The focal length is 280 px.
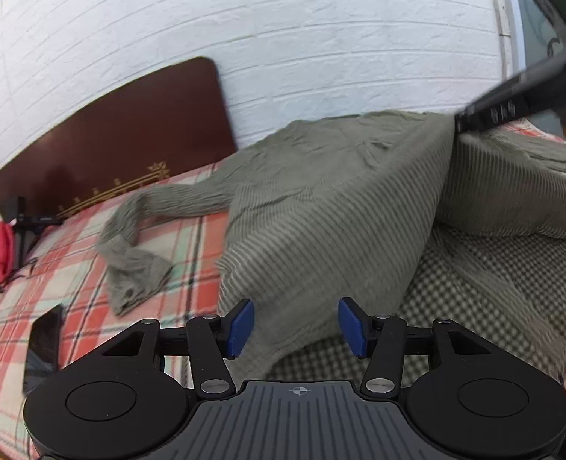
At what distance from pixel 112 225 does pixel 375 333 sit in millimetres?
387

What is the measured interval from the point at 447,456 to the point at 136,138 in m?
0.690

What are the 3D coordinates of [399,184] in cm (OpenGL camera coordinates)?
(7.2, 2.9, -16.3)

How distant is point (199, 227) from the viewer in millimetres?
372

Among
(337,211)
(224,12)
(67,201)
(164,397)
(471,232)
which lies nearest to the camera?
(164,397)

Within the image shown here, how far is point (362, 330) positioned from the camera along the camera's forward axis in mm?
94

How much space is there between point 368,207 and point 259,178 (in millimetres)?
302

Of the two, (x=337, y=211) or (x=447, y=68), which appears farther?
(x=447, y=68)

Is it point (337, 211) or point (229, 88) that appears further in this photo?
point (229, 88)

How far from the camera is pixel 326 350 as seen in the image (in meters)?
0.172

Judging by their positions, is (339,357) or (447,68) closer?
(339,357)

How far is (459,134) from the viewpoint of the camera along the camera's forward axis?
0.607 ft

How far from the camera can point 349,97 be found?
585 millimetres

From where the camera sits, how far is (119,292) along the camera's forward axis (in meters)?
0.271

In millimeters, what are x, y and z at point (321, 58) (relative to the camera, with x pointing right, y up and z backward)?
(81, 378, -533)

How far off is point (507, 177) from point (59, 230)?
0.865 metres

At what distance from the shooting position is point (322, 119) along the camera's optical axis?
565 mm

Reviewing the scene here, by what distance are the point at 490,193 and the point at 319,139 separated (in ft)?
1.188

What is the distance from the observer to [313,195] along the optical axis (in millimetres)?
351

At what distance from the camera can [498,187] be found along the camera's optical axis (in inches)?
7.16

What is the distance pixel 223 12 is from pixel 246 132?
0.954 ft

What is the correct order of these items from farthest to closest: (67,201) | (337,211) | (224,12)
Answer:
1. (67,201)
2. (224,12)
3. (337,211)

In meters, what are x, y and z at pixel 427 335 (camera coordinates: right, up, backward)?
(0.050, -0.037, -0.084)
